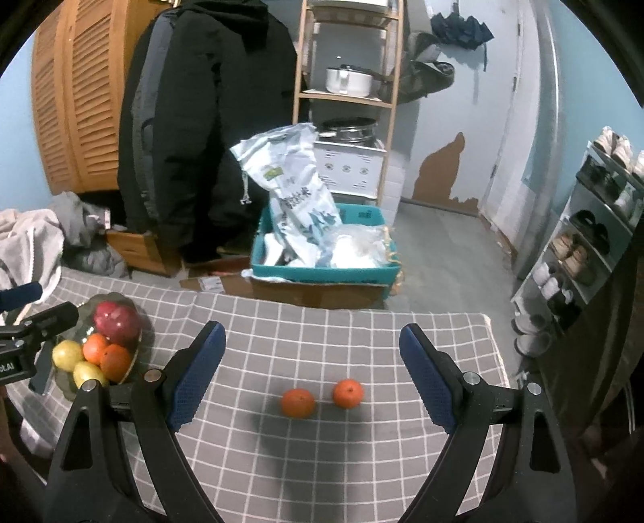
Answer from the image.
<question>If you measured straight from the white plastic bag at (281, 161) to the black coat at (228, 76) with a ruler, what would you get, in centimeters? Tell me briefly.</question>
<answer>Roughly 27.1 centimeters in a straight line.</answer>
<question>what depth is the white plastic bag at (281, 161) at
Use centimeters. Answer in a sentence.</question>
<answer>That's 55.4 centimeters.</answer>
